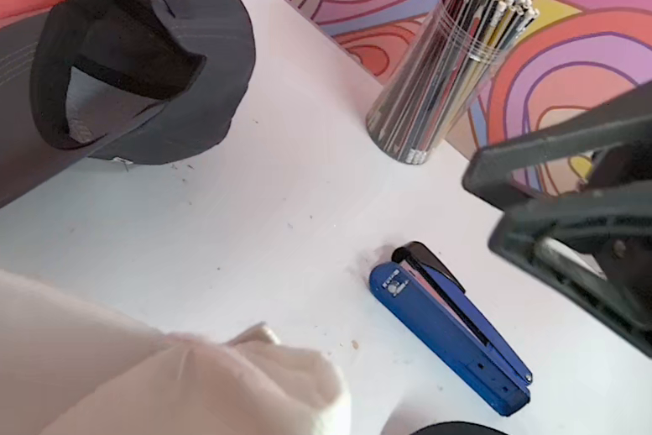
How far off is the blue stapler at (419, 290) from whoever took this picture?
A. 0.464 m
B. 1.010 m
A.
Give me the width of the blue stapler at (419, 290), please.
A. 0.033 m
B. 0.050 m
B.
